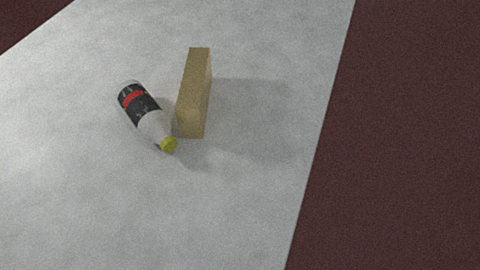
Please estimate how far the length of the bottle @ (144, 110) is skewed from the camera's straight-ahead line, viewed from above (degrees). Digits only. 37
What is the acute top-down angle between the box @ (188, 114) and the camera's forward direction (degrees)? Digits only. 3
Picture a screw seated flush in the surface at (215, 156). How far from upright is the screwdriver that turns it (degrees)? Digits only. 0
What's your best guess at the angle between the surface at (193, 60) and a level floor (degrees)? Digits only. 0
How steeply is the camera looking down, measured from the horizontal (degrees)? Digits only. 53
